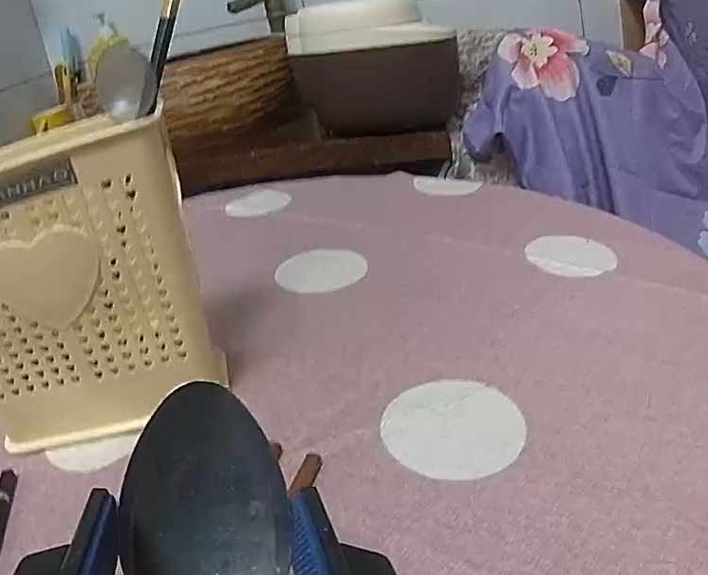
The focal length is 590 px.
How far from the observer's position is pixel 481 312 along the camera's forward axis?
1.175 ft

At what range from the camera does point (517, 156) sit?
74.6cm

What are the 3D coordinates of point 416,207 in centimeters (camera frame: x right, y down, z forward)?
(5.8, -7.3, 52.8)

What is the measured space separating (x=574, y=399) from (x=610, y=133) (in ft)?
1.85

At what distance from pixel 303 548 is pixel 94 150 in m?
0.19

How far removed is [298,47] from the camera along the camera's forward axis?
741mm

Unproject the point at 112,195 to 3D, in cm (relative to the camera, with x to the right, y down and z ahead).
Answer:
(-10.1, -4.1, 23.3)

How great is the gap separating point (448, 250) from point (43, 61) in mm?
1126

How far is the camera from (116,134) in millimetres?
221

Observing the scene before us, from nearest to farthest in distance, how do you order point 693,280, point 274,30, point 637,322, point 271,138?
point 637,322
point 693,280
point 271,138
point 274,30

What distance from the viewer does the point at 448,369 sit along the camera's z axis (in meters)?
0.31

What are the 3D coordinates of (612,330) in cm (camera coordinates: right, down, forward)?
(15.6, 2.1, 32.4)

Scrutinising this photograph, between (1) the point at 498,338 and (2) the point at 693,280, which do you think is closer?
(1) the point at 498,338

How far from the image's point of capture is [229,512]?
4.19 inches

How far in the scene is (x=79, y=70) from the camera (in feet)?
3.69

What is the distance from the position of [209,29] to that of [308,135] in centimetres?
50.1

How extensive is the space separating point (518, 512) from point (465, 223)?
299 mm

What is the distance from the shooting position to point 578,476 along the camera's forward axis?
232 mm

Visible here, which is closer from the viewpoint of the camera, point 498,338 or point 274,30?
point 498,338

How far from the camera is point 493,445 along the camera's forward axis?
255mm

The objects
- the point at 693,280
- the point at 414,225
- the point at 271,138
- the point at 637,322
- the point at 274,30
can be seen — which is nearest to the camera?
the point at 637,322

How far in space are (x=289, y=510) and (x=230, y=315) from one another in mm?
287

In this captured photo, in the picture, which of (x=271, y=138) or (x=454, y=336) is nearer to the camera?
(x=454, y=336)
